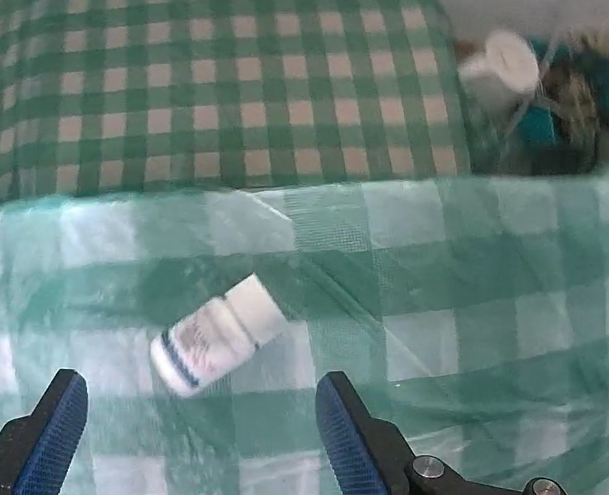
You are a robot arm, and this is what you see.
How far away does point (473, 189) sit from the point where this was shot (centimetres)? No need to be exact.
About 19 cm.
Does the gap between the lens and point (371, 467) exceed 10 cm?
No.
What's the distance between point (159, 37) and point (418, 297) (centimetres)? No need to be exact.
About 52 cm.
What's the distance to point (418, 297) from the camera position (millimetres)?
About 187 mm.
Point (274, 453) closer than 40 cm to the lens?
Yes.
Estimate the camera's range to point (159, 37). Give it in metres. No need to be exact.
About 0.53 m.
